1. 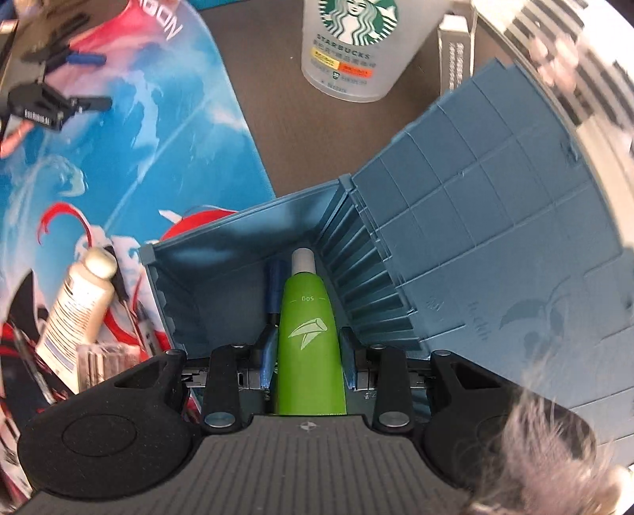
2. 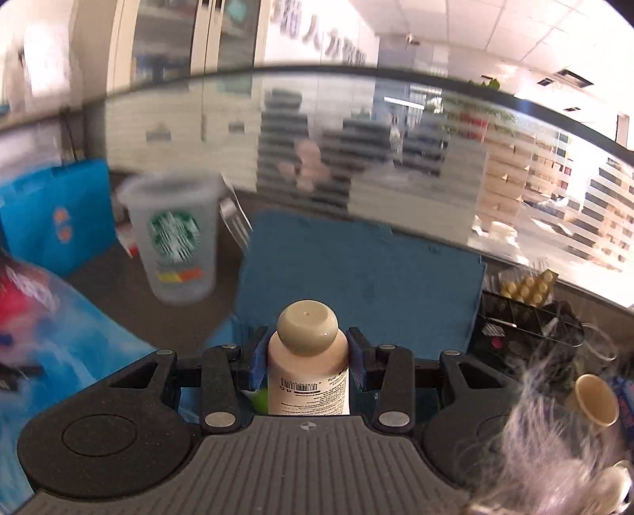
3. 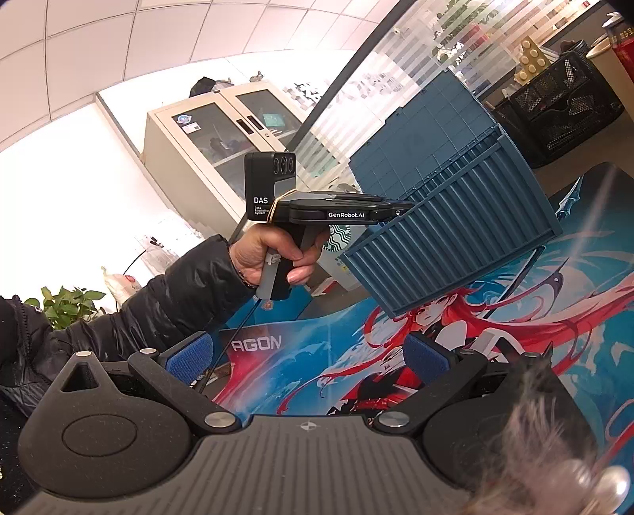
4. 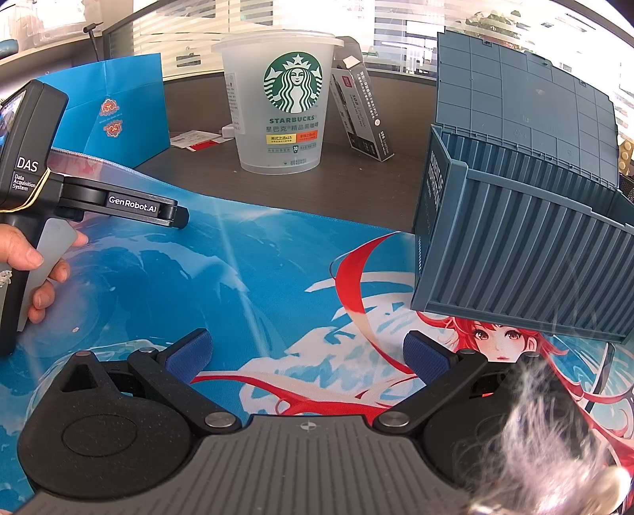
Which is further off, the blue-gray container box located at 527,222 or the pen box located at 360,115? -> The pen box
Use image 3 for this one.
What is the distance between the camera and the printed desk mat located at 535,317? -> About 0.148m
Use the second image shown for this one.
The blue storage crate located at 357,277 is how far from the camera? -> About 0.248m
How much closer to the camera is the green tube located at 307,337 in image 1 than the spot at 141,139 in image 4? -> 0.298m
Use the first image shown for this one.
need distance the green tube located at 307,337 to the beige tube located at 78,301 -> About 0.171m
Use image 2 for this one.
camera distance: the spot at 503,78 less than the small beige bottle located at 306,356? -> No
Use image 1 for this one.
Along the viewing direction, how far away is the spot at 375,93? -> About 0.283m
